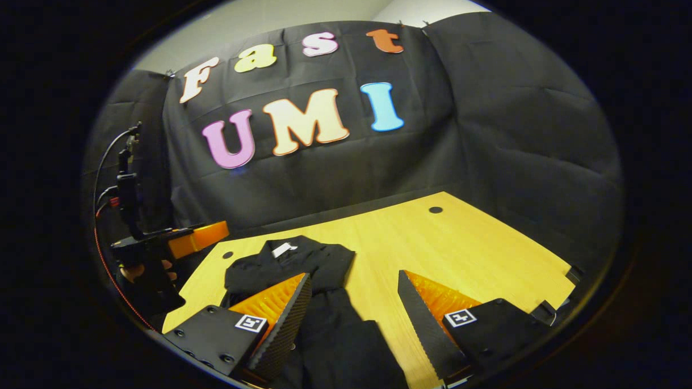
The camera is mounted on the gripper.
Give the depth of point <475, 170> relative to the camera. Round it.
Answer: That's 0.86 m.
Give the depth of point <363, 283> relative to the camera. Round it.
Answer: That's 0.36 m.
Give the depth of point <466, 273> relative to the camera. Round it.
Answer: That's 0.31 m.
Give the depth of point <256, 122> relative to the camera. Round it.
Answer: That's 0.73 m.
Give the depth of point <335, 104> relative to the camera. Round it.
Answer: That's 0.77 m.
